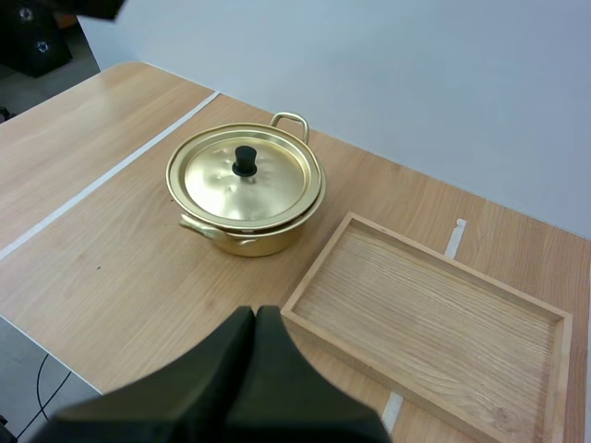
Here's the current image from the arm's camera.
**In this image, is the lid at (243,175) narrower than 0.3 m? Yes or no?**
yes

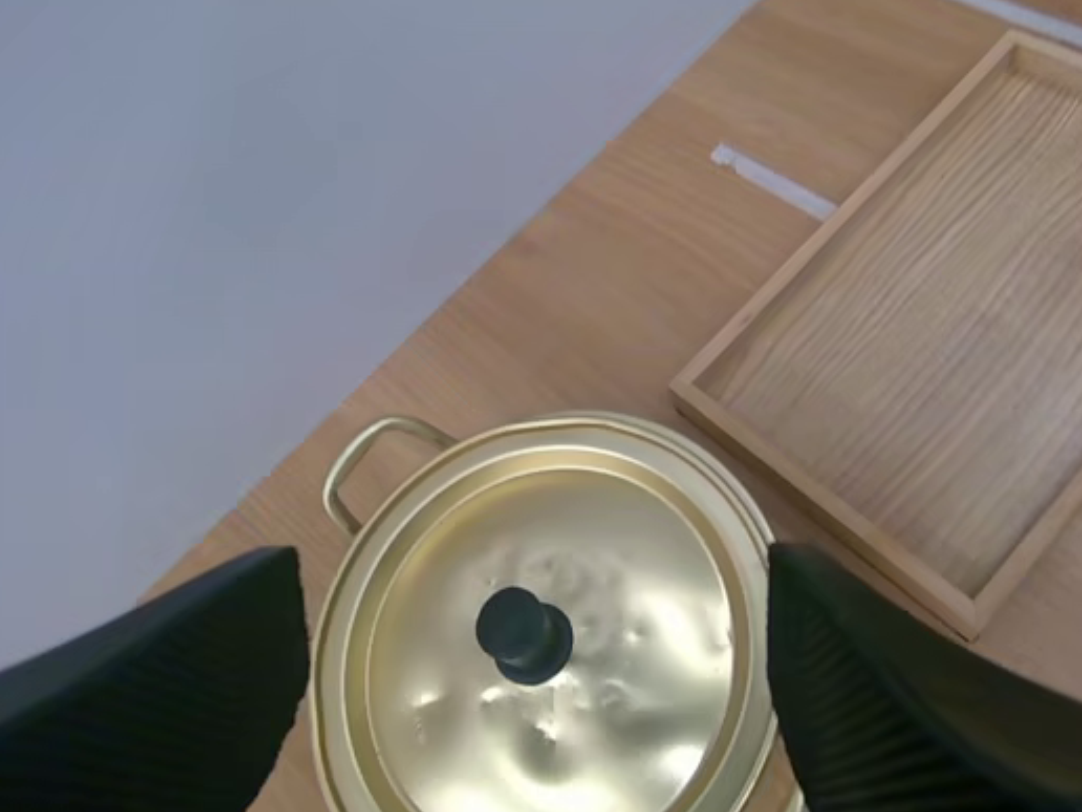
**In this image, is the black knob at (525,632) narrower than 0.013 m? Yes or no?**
no

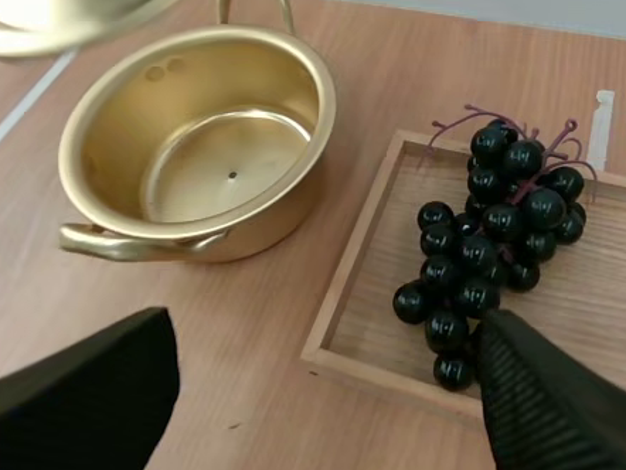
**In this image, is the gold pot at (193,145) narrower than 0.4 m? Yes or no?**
yes

